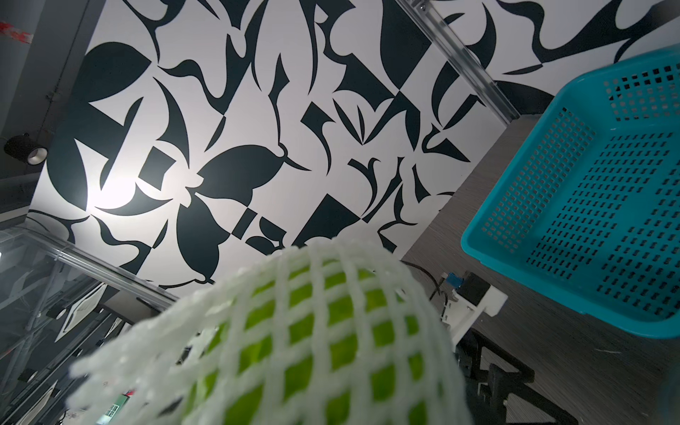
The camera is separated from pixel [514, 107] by 64.4 centimeters.
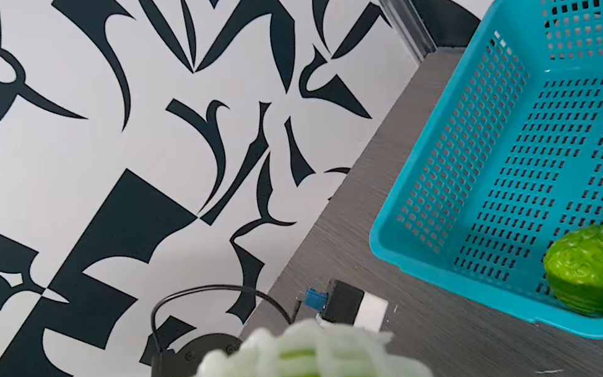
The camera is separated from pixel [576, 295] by 35.2 centimeters.
